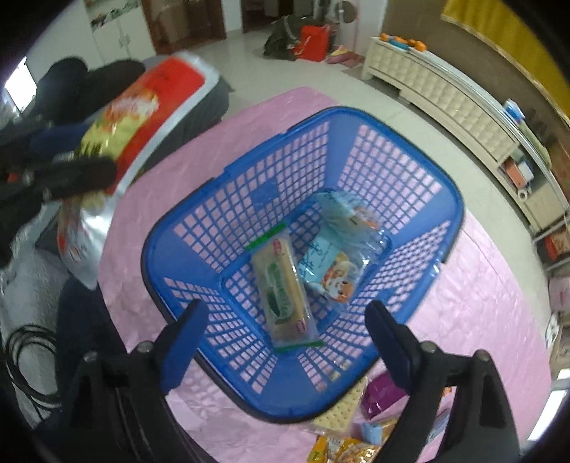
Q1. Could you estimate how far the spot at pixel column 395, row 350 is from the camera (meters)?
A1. I'd say 0.071 meters.

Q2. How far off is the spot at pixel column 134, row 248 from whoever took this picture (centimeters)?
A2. The spot at pixel column 134, row 248 sits about 26.0 centimeters away.

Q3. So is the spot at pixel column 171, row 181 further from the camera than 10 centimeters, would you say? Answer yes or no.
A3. Yes.

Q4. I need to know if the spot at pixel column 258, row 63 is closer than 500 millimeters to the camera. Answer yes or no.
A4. No.

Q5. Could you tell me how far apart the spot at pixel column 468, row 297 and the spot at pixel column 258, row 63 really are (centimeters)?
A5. Best guess: 182.1 centimeters.

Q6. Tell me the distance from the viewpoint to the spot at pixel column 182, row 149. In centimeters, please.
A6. 32.9 centimeters or so.

